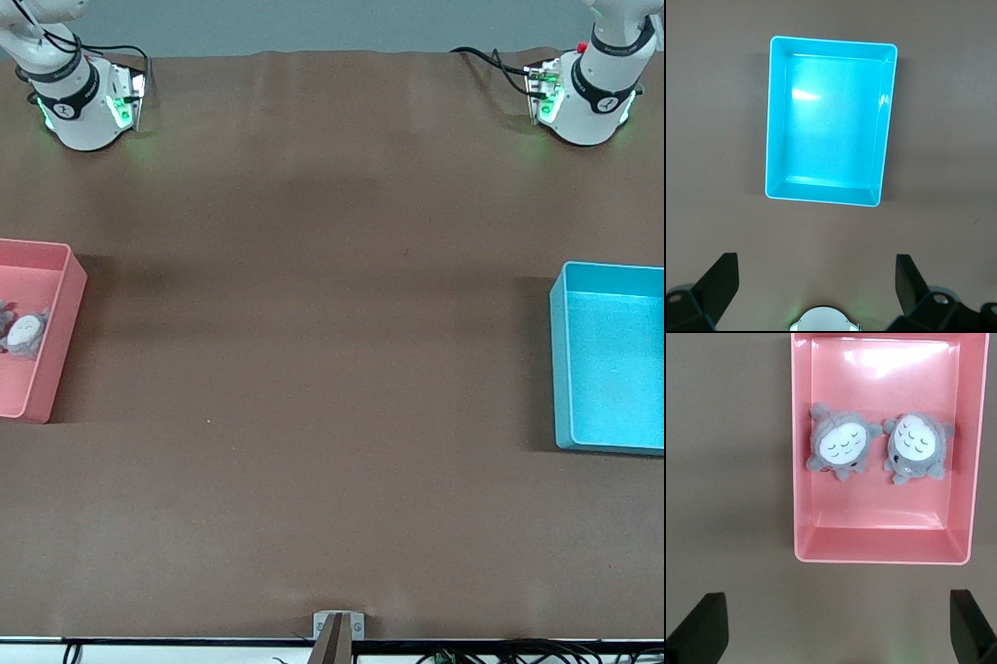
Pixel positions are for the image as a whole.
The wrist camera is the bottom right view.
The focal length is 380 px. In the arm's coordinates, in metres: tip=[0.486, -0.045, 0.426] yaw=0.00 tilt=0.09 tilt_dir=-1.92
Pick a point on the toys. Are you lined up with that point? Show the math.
Toys: at (839, 441)
Spot straight below the gripper: (861, 450)
Offset right in the image ≈ -0.029 m
Offset up in the image ≈ 0.014 m
Image right, in the arm's axes = (cos(yaw), sin(yaw)) = (cos(0.00), sin(0.00)) = (1.000, 0.000)
Image up, in the arm's axes = (-sin(yaw), cos(yaw)) = (0.000, 1.000)
Move = offset right * image right + offset up * image up = -0.029 * (1.000, 0.000) + 0.014 * (0.000, 1.000) = (-0.029, 0.014) m
Target = tip + move = (0.486, -0.045) + (-0.029, 0.014) = (0.457, -0.031) m
Length of the move = sqrt((-0.029)^2 + 0.014^2) = 0.032 m
Lined up (within 0.02 m)? 0.032 >= 0.02, so no
